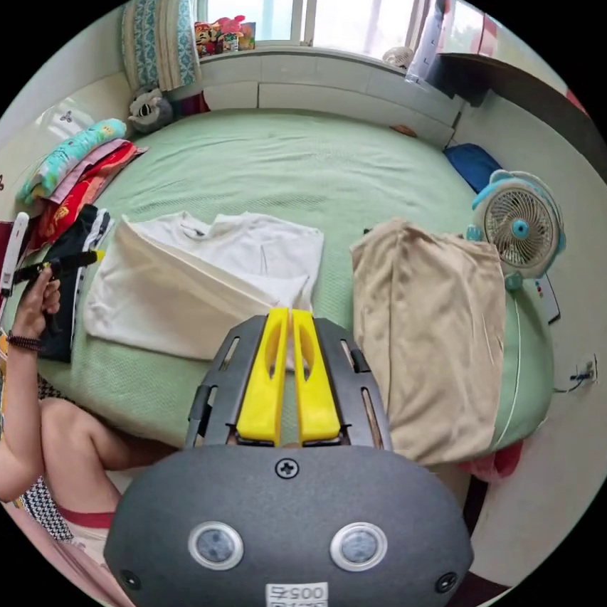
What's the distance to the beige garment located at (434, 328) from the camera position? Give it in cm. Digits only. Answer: 22.7
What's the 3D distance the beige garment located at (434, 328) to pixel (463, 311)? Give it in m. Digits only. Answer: 0.069
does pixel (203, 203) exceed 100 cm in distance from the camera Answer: No
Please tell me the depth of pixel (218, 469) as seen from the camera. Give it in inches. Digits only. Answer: 1.5
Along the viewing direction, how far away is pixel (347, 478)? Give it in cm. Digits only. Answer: 3.9
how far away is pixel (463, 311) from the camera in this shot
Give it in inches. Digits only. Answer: 9.4
